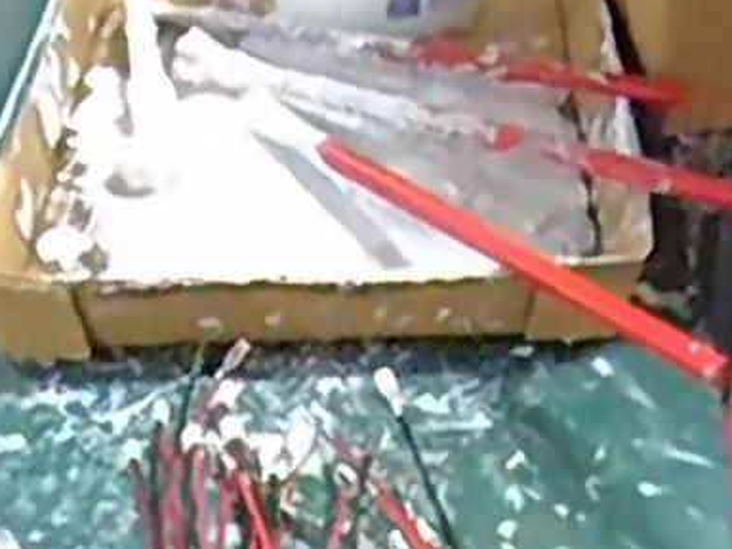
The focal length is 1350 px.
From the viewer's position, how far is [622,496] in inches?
16.86

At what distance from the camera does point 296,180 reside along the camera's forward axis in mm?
544

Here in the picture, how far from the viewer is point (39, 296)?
46.7cm

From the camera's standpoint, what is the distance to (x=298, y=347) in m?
0.483

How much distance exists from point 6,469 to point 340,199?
0.527ft

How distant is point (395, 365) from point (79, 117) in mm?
198

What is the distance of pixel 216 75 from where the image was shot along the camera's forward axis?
58.9 centimetres

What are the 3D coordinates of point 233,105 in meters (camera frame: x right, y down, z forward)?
(-0.056, -0.072, 0.581)

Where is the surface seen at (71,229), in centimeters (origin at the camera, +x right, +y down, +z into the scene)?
(-11.3, -1.8, 53.1)

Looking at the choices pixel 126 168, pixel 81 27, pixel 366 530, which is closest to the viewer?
pixel 366 530

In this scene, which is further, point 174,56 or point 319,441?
point 174,56

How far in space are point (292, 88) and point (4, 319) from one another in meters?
0.161

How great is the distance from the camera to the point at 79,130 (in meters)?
0.579

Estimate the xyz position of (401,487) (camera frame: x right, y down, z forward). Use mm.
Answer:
(11, 67, 432)

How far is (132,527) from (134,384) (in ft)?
0.199

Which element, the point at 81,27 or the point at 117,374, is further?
the point at 81,27

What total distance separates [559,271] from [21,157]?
22.1 cm

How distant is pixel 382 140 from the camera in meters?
0.559

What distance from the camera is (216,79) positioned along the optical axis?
589 millimetres

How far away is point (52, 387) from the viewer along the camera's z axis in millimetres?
479

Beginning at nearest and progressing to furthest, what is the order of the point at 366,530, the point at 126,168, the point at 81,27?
the point at 366,530 < the point at 126,168 < the point at 81,27

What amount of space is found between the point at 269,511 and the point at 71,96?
0.242 meters

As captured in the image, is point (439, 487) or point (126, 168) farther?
point (126, 168)
